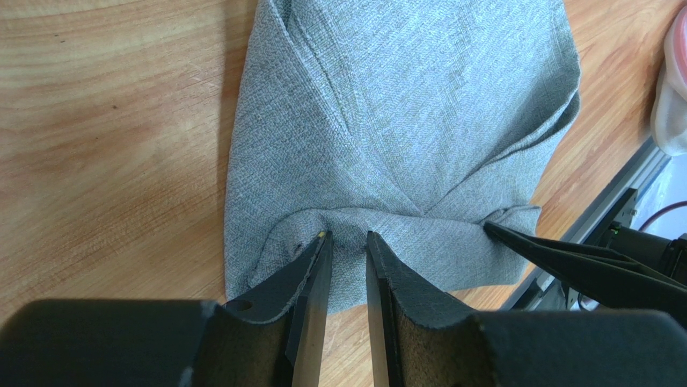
Q1. Figure out whether the spot at (265, 272) or the spot at (152, 164) is nearer the camera.
A1. Should be the spot at (152, 164).

Q2. Between the spot at (385, 29) and the spot at (472, 82), what's closest to the camera?
A2. The spot at (385, 29), it seems.

Q3. how far away is the spot at (269, 222) from the camera in this shot
A3. About 141 mm.

Q4. How far is the spot at (152, 164) to the spot at (269, 222)?
A4. Roughly 48 mm.

Q5. Okay, the spot at (472, 224) versus the spot at (656, 73): which one's closer to the camera?
A5. Pretty sure it's the spot at (472, 224).

